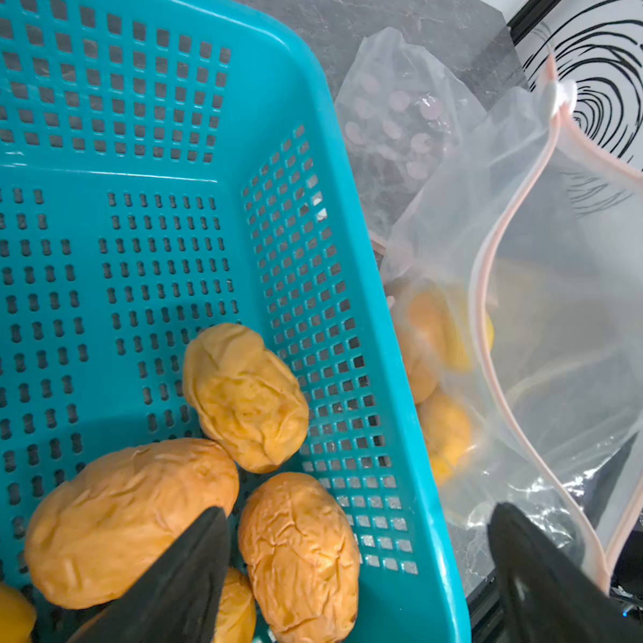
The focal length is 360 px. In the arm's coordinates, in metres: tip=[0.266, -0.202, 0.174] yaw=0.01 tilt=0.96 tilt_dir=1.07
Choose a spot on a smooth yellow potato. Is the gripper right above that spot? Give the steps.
Smooth yellow potato: at (240, 387)
Spot straight below the gripper: (226, 492)
Error right in the image: about -0.001 m
Error up in the image: about 0.050 m
Image right, in the arm's axes = (cos(yaw), sin(yaw)) = (cos(0.01), sin(0.01)) = (1.000, 0.010)
Image up, in the arm's axes = (-sin(yaw), cos(yaw)) = (-0.010, 1.000)
Move = error right * image right + error up * image up = -0.001 * (1.000, 0.010) + 0.050 * (-0.010, 1.000) = (-0.002, 0.050) m
Goal = tip + move = (0.266, -0.202) + (-0.002, 0.050) = (0.264, -0.152) m
Length of the move = sqrt((-0.002)^2 + 0.050^2) = 0.050 m
Lined up (within 0.02 m)? 0.050 >= 0.02, so no
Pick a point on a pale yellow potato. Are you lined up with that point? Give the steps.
Pale yellow potato: at (108, 521)
Spot straight below the gripper: (226, 492)
Error right in the image: about -0.051 m
Error up in the image: about -0.007 m
Image right, in the arm's axes = (cos(yaw), sin(yaw)) = (cos(0.01), sin(0.01)) = (1.000, 0.010)
Image up, in the arm's axes = (-sin(yaw), cos(yaw)) = (-0.010, 1.000)
Move = error right * image right + error up * image up = -0.051 * (1.000, 0.010) + (-0.007) * (-0.010, 1.000) = (-0.051, -0.008) m
Goal = tip + move = (0.266, -0.202) + (-0.051, -0.008) = (0.215, -0.210) m
Length of the move = sqrt((-0.051)^2 + (-0.008)^2) = 0.052 m
Lined up (within 0.02 m)? 0.052 >= 0.02, so no
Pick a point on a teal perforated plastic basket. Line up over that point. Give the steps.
Teal perforated plastic basket: at (101, 193)
Spot straight below the gripper: (226, 492)
Error right in the image: about -0.085 m
Error up in the image: about 0.165 m
Image right, in the arm's axes = (cos(yaw), sin(yaw)) = (cos(0.01), sin(0.01)) = (1.000, 0.010)
Image up, in the arm's axes = (-sin(yaw), cos(yaw)) = (-0.010, 1.000)
Move = error right * image right + error up * image up = -0.085 * (1.000, 0.010) + 0.165 * (-0.010, 1.000) = (-0.087, 0.164) m
Goal = tip + move = (0.266, -0.202) + (-0.087, 0.164) = (0.179, -0.038) m
Length of the move = sqrt((-0.087)^2 + 0.164^2) = 0.186 m
Lined up already (within 0.02 m)? 0.186 >= 0.02, so no
